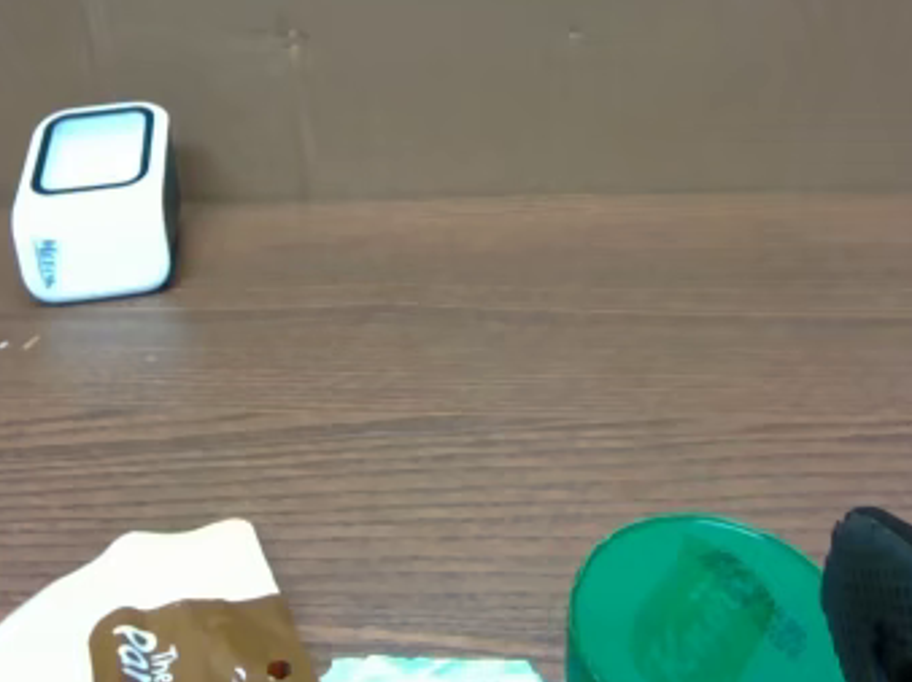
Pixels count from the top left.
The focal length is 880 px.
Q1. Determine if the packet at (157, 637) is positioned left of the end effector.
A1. Yes

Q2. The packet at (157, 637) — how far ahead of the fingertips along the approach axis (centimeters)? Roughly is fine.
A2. 12 cm

